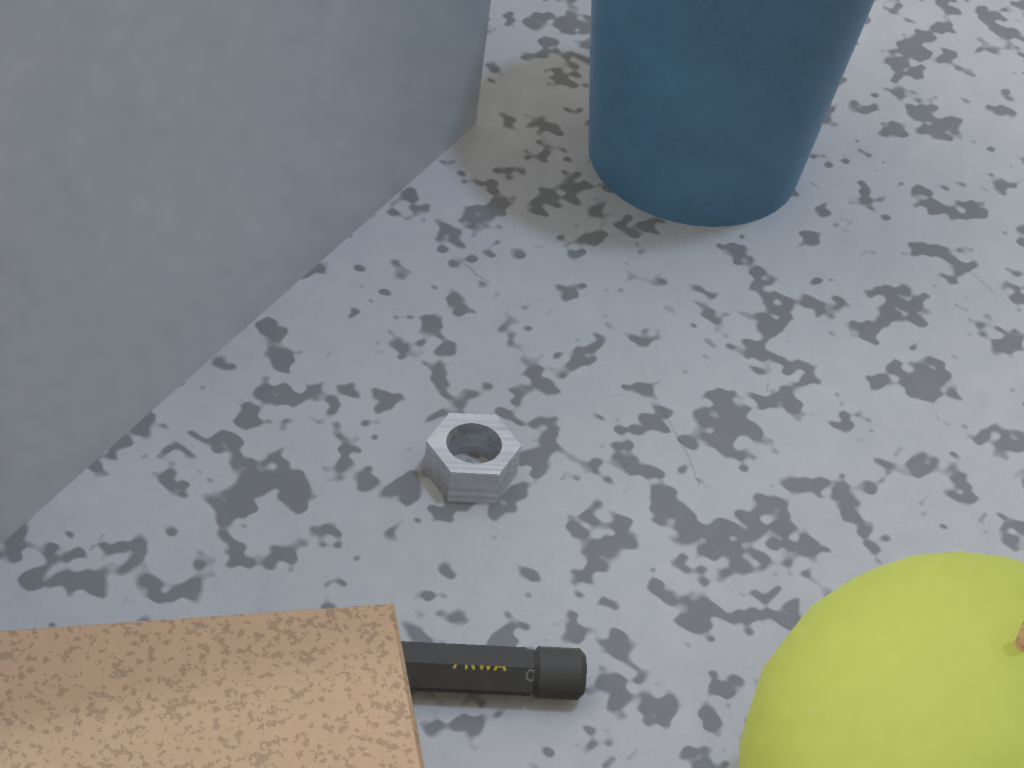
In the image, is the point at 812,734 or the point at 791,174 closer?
the point at 812,734

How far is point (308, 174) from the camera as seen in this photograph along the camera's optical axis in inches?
17.64

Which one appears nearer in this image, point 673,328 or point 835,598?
point 835,598

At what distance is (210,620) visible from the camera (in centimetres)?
32.9

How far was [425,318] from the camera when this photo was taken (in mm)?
463

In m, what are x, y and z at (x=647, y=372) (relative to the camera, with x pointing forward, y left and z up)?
(0.458, -0.028, 0.002)

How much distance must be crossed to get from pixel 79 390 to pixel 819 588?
0.474 ft

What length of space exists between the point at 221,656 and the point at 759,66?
0.194 metres

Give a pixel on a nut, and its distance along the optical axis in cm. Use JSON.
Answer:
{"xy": [477, 441], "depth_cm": 43.3}

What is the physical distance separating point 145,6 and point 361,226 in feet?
0.399

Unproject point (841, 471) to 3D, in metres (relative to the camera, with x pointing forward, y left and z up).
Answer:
(0.443, -0.066, -0.018)

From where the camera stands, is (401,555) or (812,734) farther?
(401,555)

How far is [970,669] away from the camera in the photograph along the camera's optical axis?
0.324 meters

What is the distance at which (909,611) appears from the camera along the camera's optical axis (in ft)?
1.094

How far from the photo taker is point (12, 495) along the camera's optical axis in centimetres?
40.1

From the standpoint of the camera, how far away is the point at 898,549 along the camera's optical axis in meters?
0.430

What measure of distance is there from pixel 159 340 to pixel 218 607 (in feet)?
0.185

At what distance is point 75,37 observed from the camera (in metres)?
0.353
